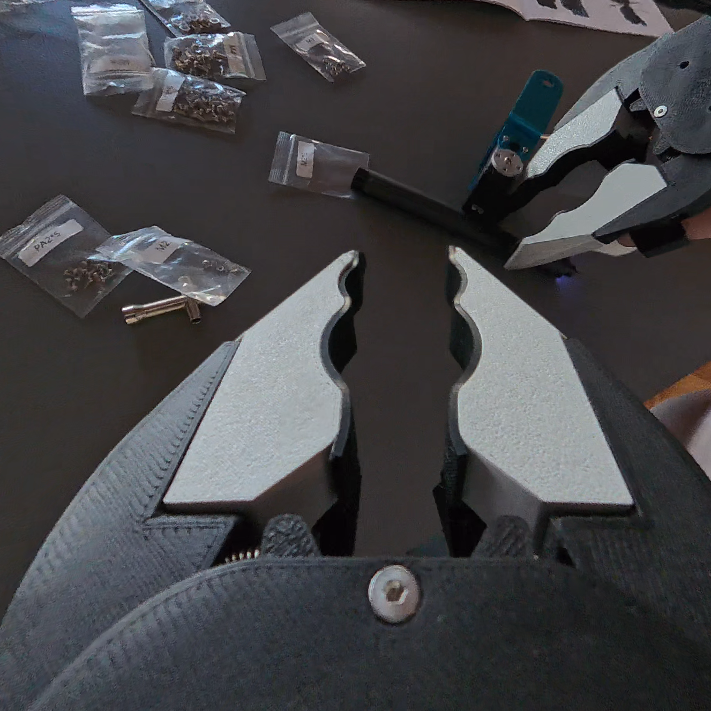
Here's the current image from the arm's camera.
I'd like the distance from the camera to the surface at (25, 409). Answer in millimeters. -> 213 millimeters
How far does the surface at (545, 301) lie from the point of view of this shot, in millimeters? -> 272 millimeters
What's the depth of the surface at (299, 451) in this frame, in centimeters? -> 7.6 centimeters
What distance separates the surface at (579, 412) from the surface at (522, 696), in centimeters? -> 4.4 centimeters
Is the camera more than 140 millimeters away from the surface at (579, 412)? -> no
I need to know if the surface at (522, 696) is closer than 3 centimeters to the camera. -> no
